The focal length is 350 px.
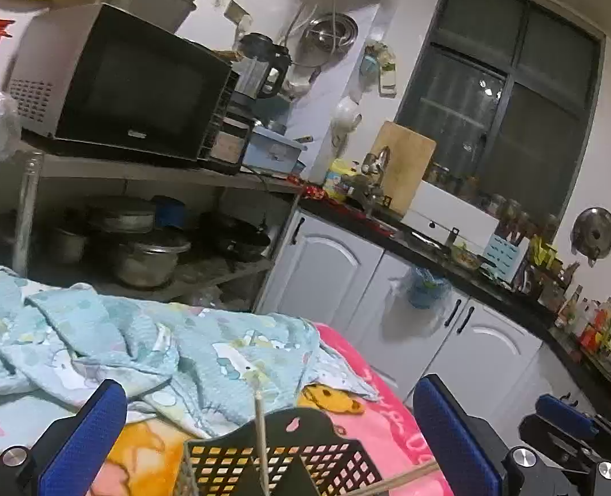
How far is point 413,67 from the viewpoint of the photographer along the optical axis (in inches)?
72.02

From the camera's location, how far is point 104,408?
8.5cm

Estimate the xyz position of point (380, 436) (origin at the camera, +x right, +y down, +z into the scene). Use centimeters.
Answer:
(12.8, 29.6, 49.7)

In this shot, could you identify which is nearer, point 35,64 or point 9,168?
point 35,64

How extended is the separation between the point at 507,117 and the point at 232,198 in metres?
1.686

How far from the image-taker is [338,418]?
0.506 metres

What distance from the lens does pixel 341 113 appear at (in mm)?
1732

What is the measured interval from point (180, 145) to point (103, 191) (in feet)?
1.411

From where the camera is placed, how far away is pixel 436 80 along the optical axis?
194.9 cm

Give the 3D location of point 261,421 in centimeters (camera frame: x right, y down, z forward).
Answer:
(-2.9, 12.3, 22.8)

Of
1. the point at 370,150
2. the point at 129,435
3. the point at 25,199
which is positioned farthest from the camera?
the point at 370,150

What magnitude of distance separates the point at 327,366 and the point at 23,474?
2.041 feet

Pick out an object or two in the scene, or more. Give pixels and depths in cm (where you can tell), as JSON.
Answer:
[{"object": "dark perforated utensil caddy", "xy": [274, 488]}, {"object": "crumpled light-blue cloth", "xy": [83, 348], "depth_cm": 35.7}]

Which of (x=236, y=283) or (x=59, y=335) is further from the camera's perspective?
(x=236, y=283)

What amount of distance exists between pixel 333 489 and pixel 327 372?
0.318 metres

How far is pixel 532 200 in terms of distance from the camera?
172.3 cm

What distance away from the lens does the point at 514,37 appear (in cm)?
169.8

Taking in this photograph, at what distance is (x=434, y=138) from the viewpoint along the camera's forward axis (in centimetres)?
196.7
